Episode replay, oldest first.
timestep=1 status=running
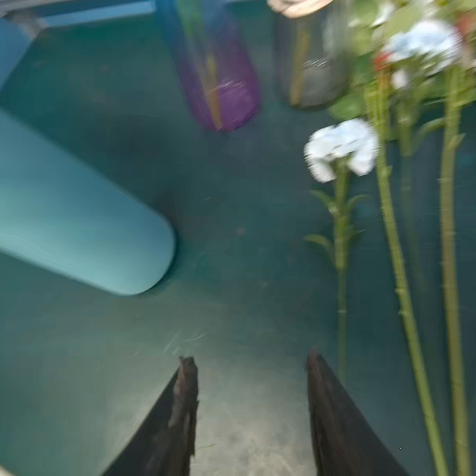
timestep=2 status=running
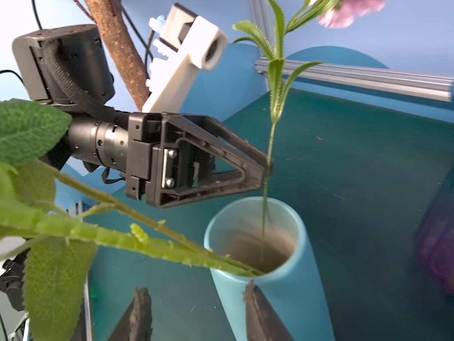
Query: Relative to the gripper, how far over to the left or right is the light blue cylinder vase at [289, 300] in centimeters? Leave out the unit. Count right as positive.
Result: 6.3
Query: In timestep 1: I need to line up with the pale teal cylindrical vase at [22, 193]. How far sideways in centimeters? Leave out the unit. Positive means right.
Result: -15.0
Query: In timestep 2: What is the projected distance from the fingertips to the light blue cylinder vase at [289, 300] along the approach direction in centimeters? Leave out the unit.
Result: 4.6
